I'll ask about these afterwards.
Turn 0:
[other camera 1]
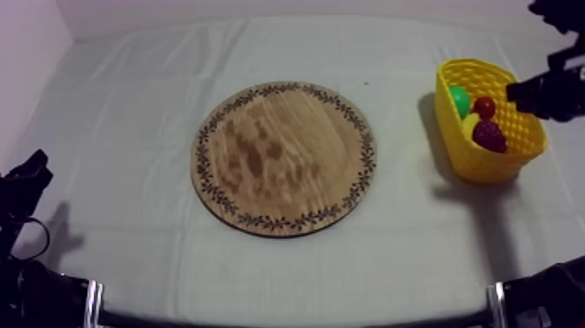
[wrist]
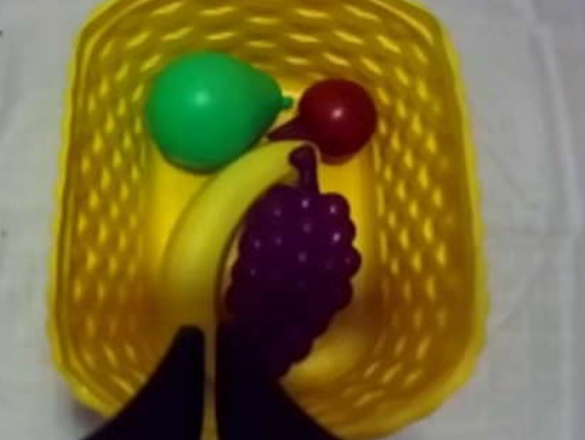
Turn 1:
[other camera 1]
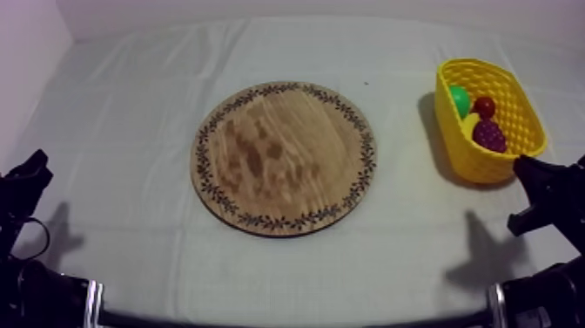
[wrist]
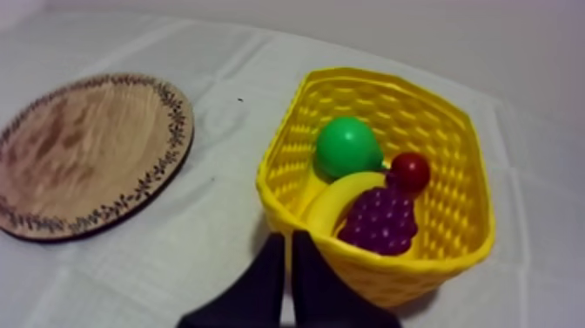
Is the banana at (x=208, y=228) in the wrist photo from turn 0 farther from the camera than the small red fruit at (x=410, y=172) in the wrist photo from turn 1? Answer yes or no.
No

